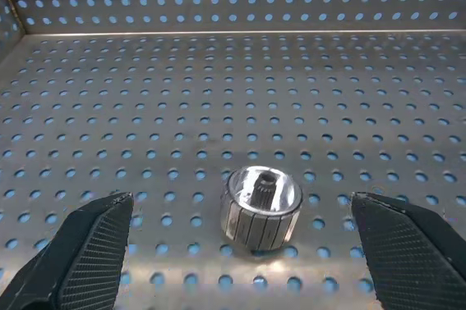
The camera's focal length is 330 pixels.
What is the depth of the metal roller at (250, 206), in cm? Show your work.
Actual size ≈ 4.0 cm
Endpoints: (222, 199), (297, 218)
Apparent size = √((297 − 222)² + (218 − 199)²) = 77 px
Depth = focal length × actual size ÷ apparent size = 330 × 4.0 ÷ 77 = 17.1 cm
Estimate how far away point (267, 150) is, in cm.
20.9
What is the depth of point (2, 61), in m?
0.29
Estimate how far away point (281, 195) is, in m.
0.18
